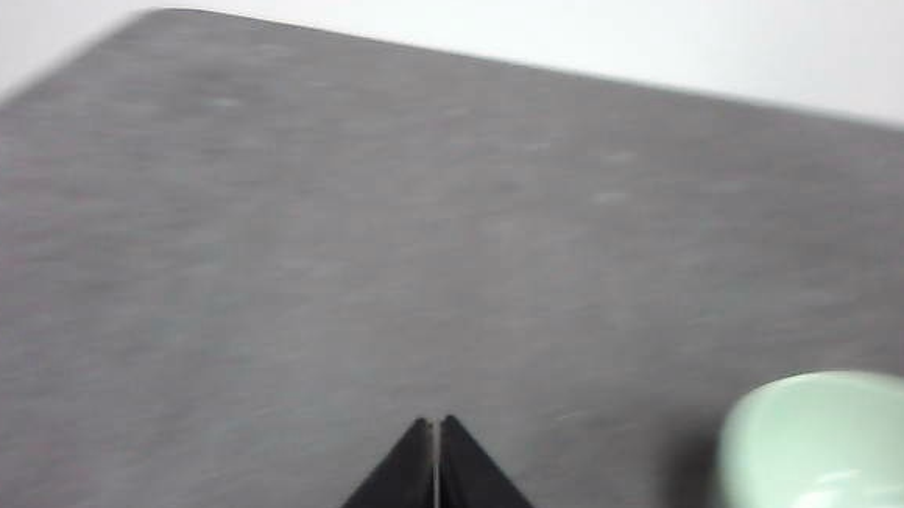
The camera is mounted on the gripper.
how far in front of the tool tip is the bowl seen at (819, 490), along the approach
about 12.5 cm

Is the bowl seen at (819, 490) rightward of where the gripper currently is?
yes

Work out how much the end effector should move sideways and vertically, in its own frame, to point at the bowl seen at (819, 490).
right by 14.8 cm, then down by 10.7 cm

